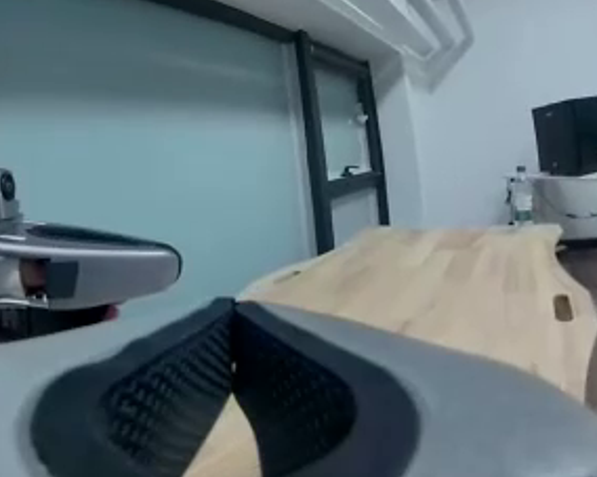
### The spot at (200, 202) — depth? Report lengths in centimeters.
That's 116.8 centimeters.

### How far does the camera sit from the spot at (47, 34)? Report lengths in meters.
Roughly 0.606 meters.

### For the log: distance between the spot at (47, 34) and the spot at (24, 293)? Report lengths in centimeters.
About 96.8 centimeters.

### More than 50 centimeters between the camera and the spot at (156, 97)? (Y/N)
Y

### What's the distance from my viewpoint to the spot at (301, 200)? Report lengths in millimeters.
Its depth is about 1731 millimeters.

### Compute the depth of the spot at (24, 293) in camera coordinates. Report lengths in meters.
It's 0.126 meters away.

